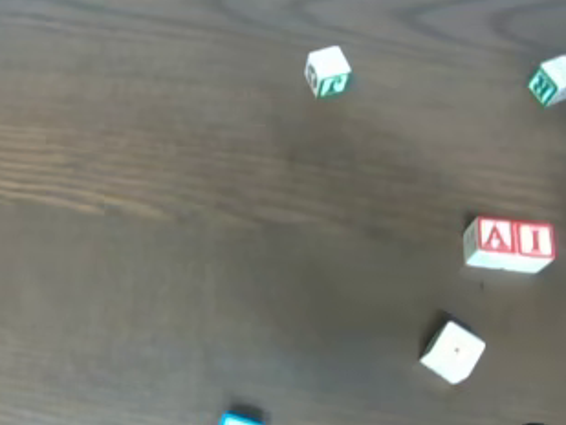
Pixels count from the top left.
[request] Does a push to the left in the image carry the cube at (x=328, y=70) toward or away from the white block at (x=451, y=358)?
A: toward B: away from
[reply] B
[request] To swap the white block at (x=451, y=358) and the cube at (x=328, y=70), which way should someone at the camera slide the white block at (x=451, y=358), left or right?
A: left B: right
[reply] A
